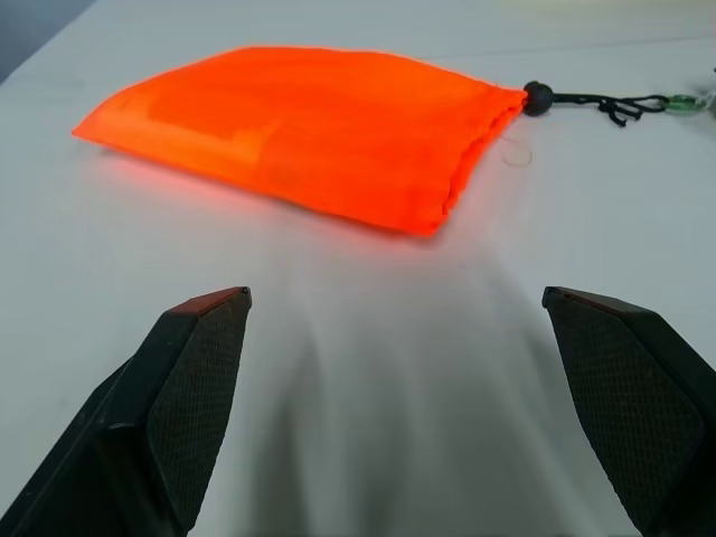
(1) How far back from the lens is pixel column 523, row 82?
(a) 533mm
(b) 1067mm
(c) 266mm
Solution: (c) 266mm
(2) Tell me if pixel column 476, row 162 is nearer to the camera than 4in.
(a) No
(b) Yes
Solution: (a) No
